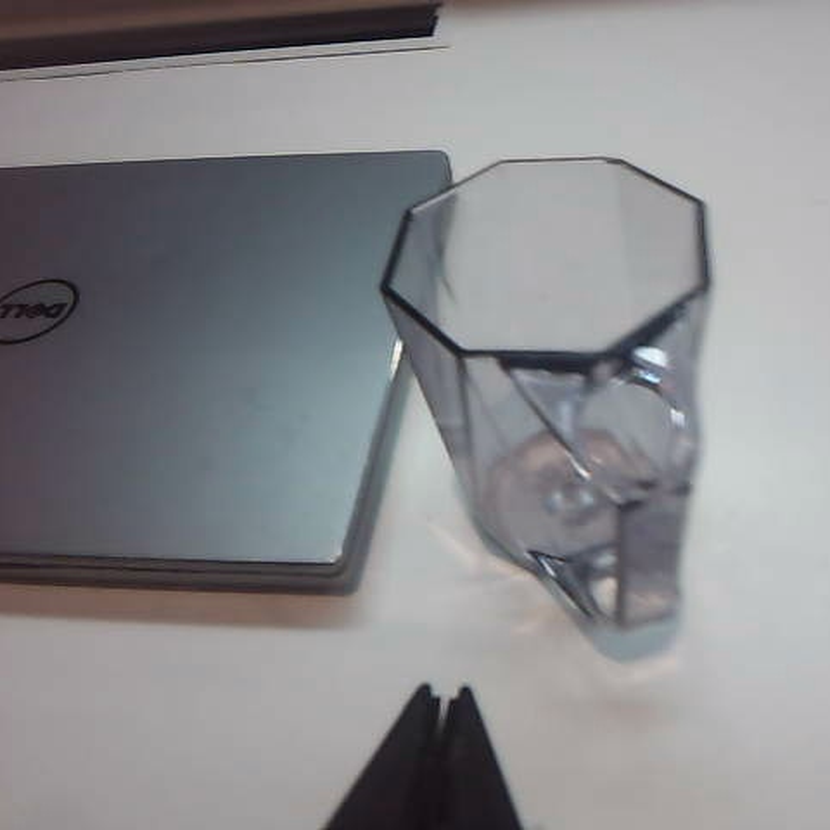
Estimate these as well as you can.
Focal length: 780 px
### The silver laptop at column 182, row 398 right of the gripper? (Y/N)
N

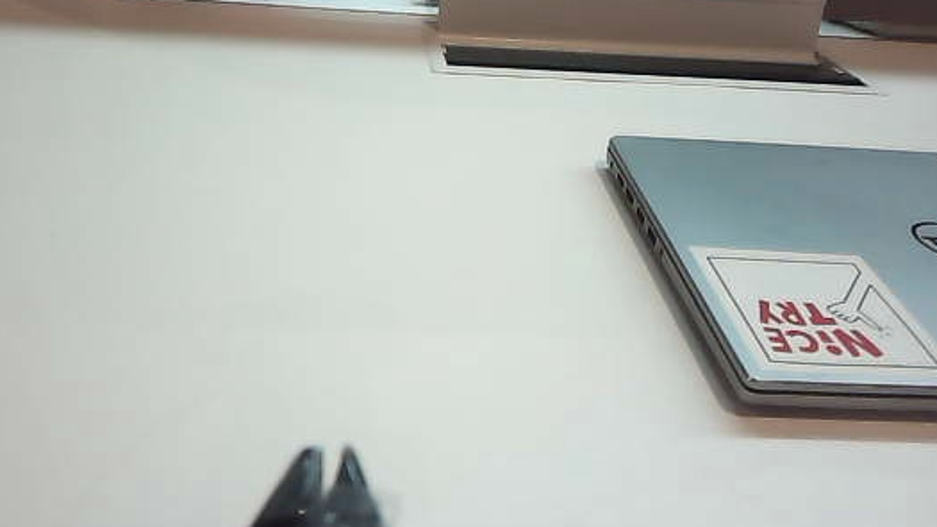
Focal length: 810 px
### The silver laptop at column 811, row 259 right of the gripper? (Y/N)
Y

